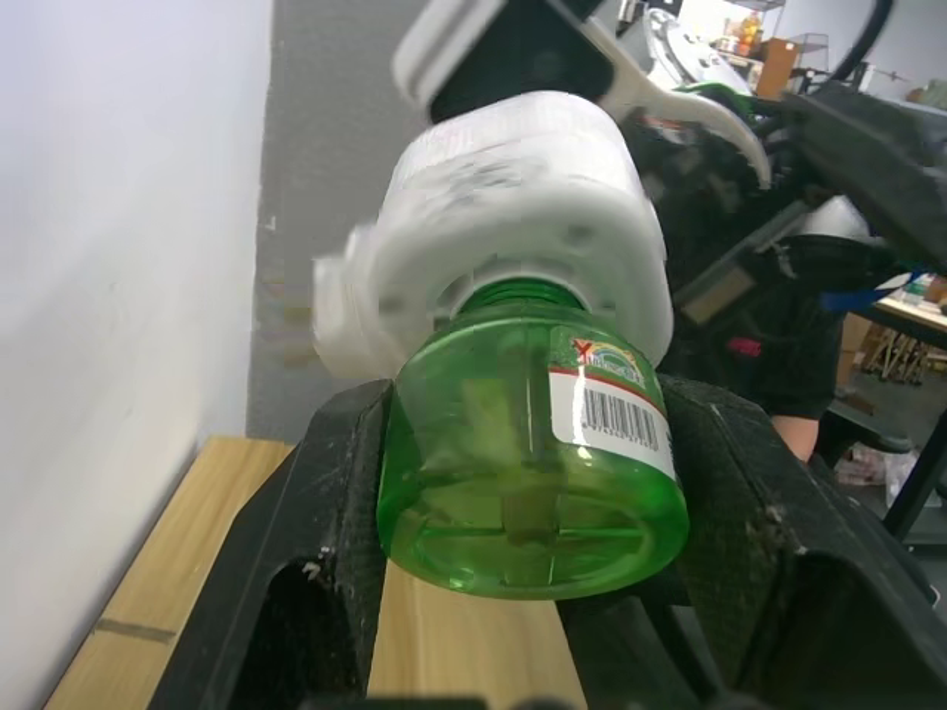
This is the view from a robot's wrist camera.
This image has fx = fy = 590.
> How wide does the hand have to open to take the bottle? Reply in plain English.
The width of the bottle is 38 mm.
> At what distance from the camera does the bottle appear? Reply in plain English.
The bottle is at a depth of 67 mm.
> Measure the straight-line distance from the bottle to the white mosquito repellent heater. Reply in plain English.
The vector from the bottle to the white mosquito repellent heater has a length of 45 mm.
